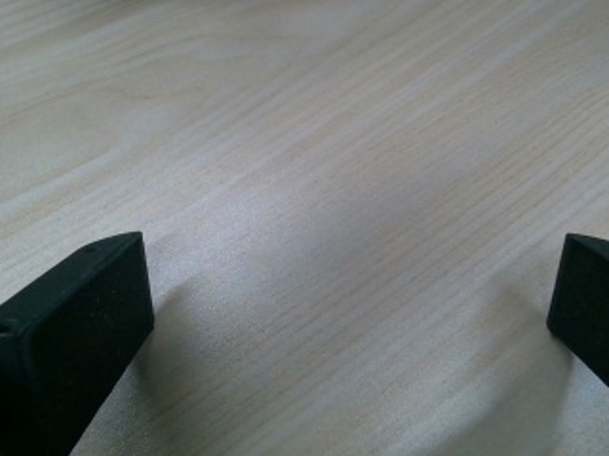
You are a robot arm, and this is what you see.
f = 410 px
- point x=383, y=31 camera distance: 134 millimetres.
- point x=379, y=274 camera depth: 95 millimetres.
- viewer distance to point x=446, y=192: 105 millimetres.
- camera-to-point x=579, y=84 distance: 124 millimetres.
